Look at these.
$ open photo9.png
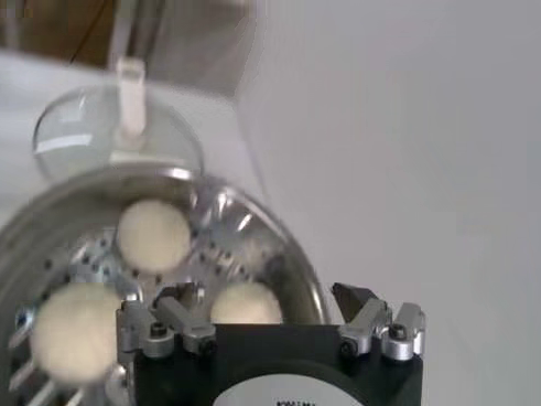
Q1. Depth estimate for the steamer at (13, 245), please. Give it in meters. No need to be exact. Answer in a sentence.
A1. It's 0.28 m away.

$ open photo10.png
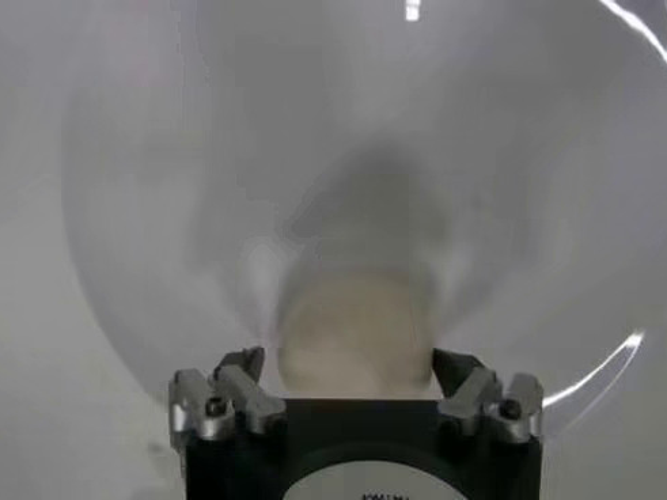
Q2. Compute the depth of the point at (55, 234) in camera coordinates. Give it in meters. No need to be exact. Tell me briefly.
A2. Depth: 0.24 m.

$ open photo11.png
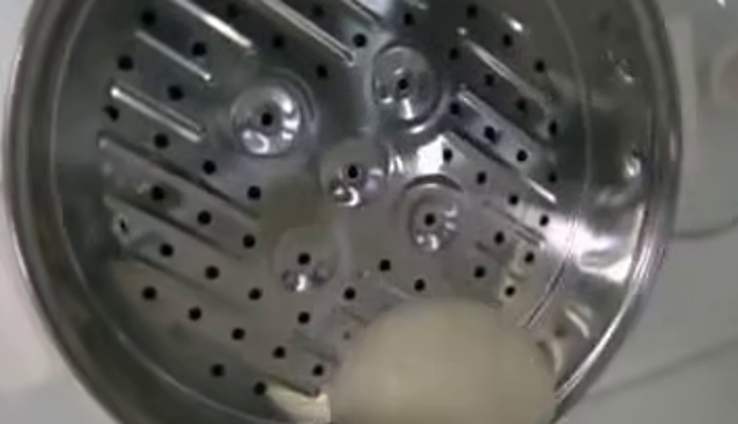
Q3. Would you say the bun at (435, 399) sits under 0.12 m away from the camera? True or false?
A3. false

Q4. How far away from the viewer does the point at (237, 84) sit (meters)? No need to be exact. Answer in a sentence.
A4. It's about 0.34 m away.

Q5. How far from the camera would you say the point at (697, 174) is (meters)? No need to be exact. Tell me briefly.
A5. Roughly 0.60 m from the viewpoint.

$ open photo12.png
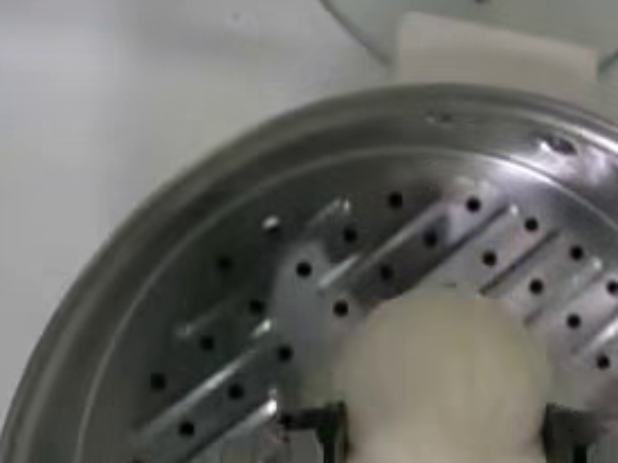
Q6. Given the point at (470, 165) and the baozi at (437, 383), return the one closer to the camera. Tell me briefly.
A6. Going with the baozi at (437, 383).

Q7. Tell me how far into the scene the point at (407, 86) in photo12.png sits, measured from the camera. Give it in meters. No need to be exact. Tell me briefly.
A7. Somewhere near 0.25 m.

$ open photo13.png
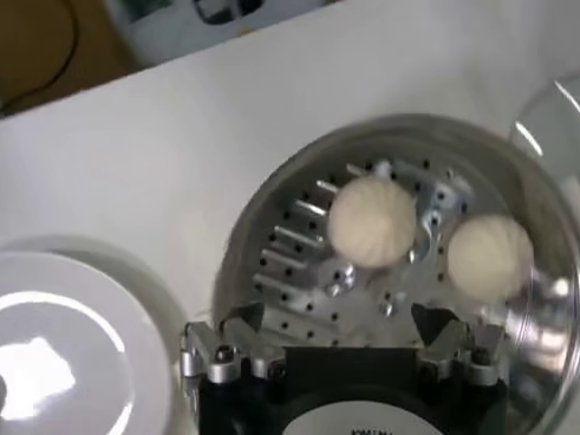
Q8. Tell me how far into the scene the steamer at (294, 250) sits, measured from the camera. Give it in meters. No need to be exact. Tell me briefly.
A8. About 0.35 m from the camera.

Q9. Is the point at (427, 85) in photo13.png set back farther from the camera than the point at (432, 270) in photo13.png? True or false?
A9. true

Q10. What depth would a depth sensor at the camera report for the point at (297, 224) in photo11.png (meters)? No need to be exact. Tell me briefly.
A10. Roughly 0.36 m.

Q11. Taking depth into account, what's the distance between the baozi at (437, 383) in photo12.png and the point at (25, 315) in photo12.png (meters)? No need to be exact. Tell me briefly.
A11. roughly 0.31 m

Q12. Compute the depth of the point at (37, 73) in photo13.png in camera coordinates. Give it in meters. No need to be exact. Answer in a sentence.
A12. I'd say 1.17 m.

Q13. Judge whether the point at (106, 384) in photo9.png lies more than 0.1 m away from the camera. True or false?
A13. true

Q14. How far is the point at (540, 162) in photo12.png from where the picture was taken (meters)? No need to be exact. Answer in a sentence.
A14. That's 0.30 m.

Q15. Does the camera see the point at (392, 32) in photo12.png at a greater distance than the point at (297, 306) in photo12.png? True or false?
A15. true

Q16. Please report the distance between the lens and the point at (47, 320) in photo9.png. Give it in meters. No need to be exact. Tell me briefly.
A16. Roughly 0.27 m from the viewpoint.

